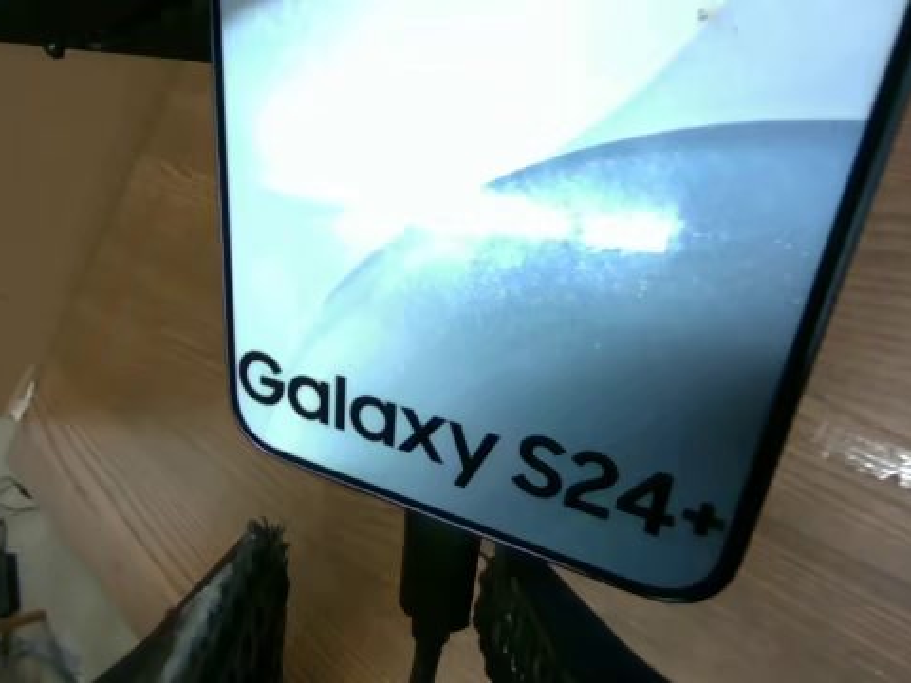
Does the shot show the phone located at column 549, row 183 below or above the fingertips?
above
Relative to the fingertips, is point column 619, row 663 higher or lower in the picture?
lower
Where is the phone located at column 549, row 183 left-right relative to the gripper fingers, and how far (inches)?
0.7 inches right
